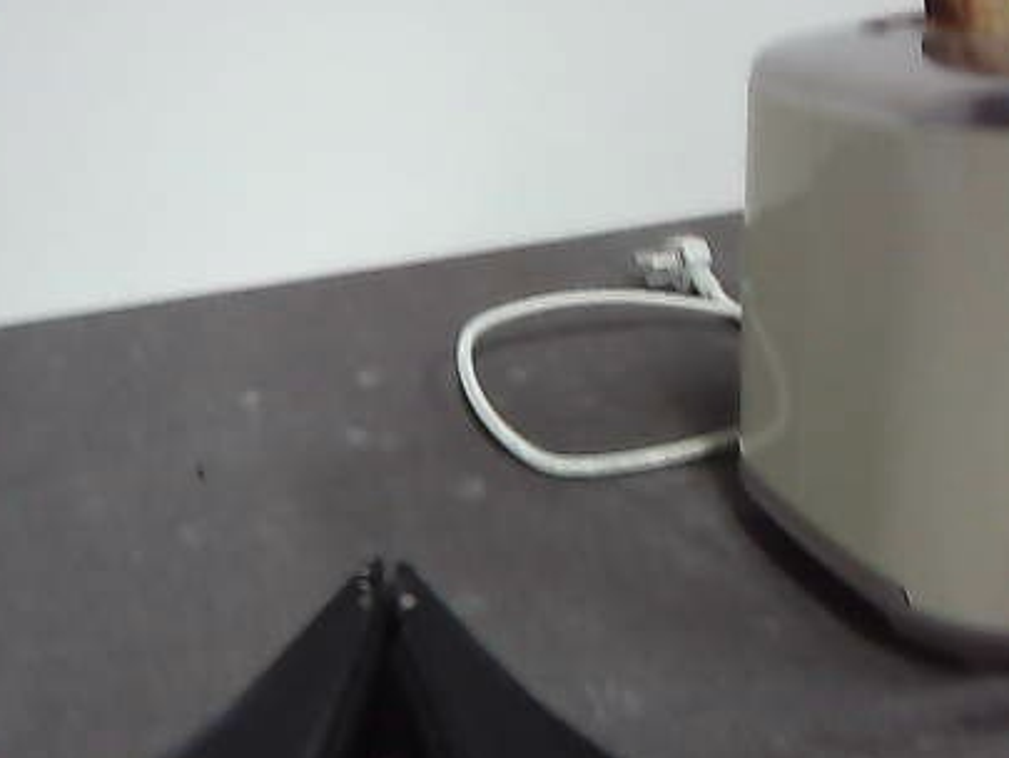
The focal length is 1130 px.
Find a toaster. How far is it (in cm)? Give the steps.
Pixel: (965, 375)
Endpoints: (951, 68), (951, 644)
Size in the image = 644 - 68 = 576 px
Real size ≈ 16.9 cm
Distance = focal length * real size / size in the image = 1130 * 16.9 / 576 = 33.2 cm
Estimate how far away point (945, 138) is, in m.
0.292
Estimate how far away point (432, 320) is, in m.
0.699
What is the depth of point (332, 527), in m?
0.479
